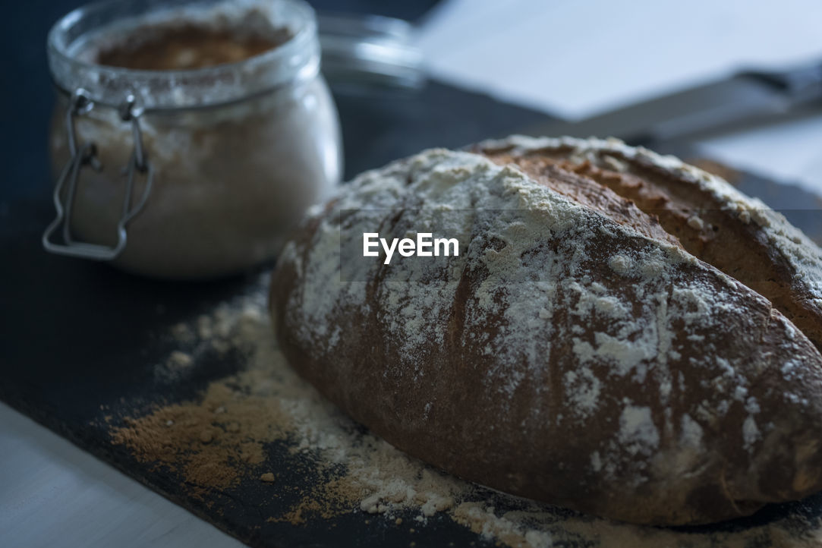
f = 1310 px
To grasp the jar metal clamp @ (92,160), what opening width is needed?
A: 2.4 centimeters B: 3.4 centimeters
B
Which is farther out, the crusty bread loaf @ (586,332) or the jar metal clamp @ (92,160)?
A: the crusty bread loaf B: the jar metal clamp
B
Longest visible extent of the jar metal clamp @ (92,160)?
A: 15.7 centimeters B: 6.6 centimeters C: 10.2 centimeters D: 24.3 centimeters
B
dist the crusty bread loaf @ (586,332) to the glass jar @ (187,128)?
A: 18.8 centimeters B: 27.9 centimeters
A
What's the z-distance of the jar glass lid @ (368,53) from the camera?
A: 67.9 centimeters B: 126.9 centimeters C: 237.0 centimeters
A
